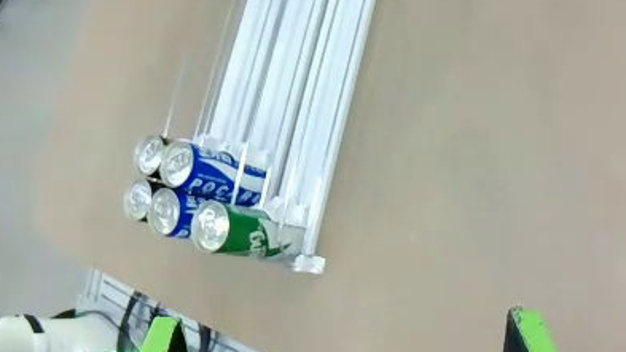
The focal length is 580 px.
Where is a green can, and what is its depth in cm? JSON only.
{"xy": [225, 228], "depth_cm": 54.8}
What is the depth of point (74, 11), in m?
2.735
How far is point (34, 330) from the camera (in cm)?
85.6
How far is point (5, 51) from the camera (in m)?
3.140
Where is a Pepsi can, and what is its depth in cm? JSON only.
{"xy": [204, 172], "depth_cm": 60.7}
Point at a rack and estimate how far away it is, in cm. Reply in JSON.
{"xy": [285, 72], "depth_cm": 73.1}
